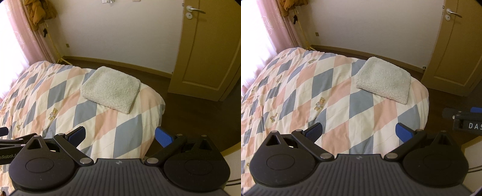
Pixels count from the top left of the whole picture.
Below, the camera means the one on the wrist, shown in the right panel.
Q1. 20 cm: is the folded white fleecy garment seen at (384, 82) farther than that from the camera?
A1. yes

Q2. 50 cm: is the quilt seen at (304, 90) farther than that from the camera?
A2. yes

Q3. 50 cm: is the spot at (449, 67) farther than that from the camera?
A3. yes

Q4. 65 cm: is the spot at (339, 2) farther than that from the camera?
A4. yes

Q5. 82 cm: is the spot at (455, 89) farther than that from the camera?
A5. yes

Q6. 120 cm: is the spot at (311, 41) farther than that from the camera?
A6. yes

